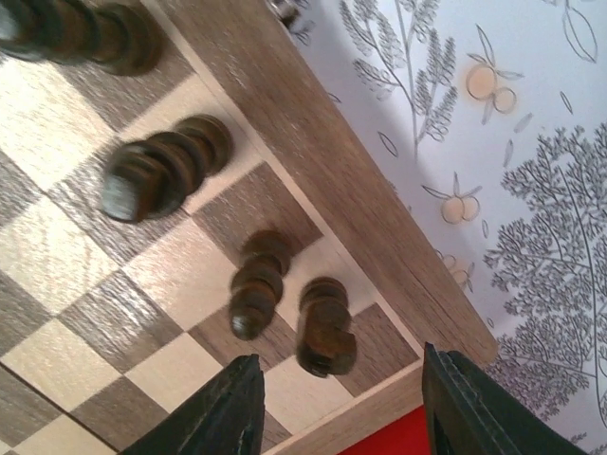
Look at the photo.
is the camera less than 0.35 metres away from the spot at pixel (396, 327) yes
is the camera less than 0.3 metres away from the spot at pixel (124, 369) yes
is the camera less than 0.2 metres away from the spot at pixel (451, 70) yes
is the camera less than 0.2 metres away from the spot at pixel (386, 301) yes
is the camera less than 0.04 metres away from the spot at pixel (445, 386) no
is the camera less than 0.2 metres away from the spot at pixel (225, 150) yes
